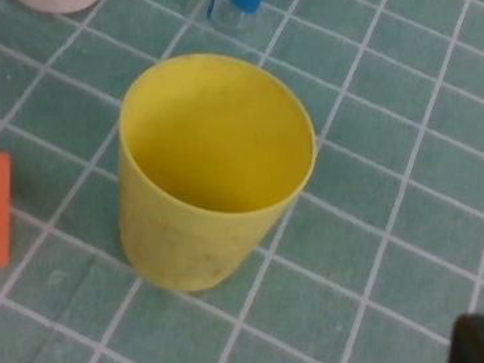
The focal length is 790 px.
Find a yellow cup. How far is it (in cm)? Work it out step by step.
Pixel: (216, 140)
Edge pixels: (217, 56), (217, 283)
Size in the image = 283 - 56 = 227 px
Actual size ~ 9.9 cm
Depth = focal length * actual size / size in the image = 790 * 9.9 / 227 = 34.5 cm
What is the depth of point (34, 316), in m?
0.341
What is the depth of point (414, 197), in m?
0.423
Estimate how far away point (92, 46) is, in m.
0.440
